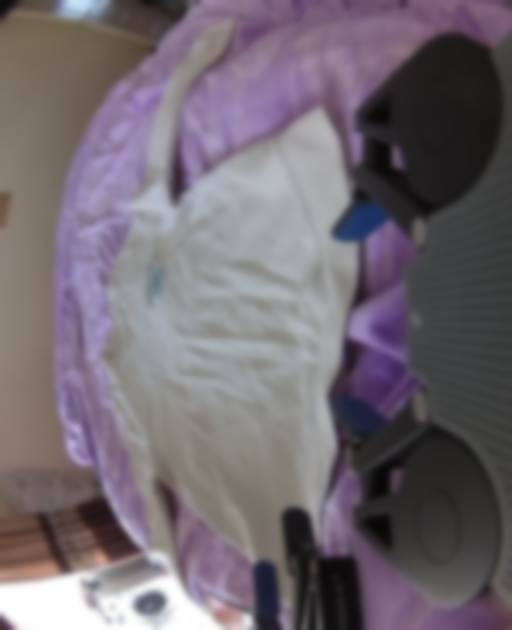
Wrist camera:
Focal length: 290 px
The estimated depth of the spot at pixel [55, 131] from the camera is 1.394 meters.
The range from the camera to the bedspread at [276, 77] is 0.201 meters.
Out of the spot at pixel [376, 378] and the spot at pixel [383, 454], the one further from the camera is the spot at pixel [376, 378].
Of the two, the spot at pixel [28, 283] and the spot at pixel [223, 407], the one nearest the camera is the spot at pixel [223, 407].
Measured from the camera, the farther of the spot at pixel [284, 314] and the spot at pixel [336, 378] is the spot at pixel [284, 314].
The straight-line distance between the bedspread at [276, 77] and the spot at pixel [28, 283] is 2.037 meters.
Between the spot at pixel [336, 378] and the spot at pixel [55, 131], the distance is 2.428 meters.
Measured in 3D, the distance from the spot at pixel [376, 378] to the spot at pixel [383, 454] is 0.139 meters.
